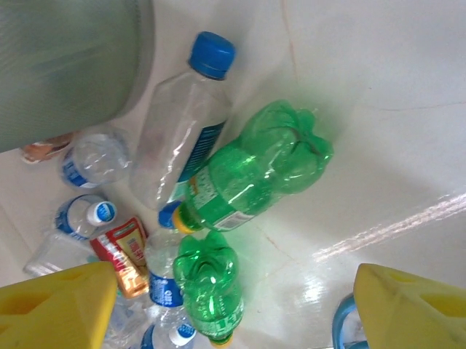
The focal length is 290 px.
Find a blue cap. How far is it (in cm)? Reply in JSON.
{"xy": [212, 54], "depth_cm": 19.3}
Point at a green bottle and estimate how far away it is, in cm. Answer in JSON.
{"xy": [275, 159], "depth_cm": 17.4}
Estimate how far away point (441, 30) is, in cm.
15.3
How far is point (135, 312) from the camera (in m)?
0.416
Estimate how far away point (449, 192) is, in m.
0.176
